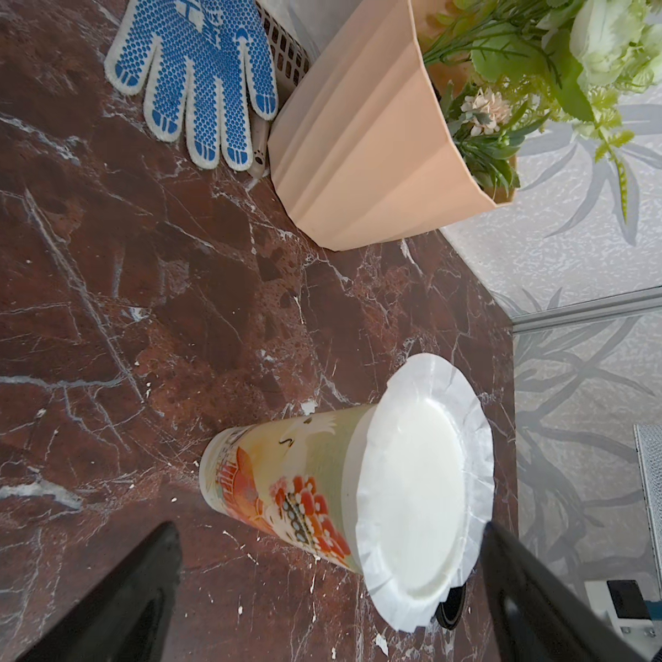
(1) Along the tool's up/down axis, how far is the blue glove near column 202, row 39 from the gripper's pointing line? Use millimeters.
Solution: up 155
(2) Figure out whether the blue glove lies left or right of the hand.
Solution: left
(3) The blue glove: how far in front of the fingers, along the direction the hand points? Use millimeters.
Solution: 347
(4) Check whether the peach flower pot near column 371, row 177 sits less than 340 mm away from the jaw tips. Return a boolean.
Solution: true
